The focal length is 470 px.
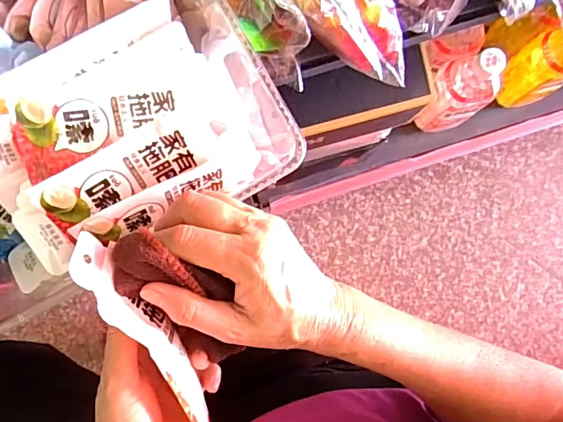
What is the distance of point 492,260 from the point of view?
1030mm

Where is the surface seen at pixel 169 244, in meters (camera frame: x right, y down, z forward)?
(-0.062, 0.019, 0.254)

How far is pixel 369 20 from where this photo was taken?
17.56 inches

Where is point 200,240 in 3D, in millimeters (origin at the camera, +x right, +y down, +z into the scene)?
(-45, 17, 255)

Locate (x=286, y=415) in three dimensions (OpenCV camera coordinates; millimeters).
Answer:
(3, 155, 341)

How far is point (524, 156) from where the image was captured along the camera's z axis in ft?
3.567

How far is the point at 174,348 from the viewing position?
0.913ft

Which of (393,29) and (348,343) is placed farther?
(393,29)

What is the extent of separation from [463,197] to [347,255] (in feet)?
0.922

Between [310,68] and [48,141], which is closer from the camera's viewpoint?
[48,141]

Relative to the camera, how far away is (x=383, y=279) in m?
1.012

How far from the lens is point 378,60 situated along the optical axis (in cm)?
46.0

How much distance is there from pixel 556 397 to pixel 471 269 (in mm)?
731

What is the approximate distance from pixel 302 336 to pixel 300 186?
1.934ft

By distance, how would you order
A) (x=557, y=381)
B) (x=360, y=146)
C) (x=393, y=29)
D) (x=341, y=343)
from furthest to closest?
(x=360, y=146) > (x=393, y=29) > (x=557, y=381) > (x=341, y=343)

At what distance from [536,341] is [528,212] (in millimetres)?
275

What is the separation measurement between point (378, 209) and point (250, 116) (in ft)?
2.242

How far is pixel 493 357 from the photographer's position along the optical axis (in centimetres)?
33.4

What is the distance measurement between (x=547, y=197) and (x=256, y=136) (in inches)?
35.21

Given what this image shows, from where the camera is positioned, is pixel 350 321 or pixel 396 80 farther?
pixel 396 80

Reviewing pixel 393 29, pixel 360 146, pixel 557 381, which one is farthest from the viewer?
pixel 360 146

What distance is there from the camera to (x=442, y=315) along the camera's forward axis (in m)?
1.008

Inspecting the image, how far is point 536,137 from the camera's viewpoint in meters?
1.094
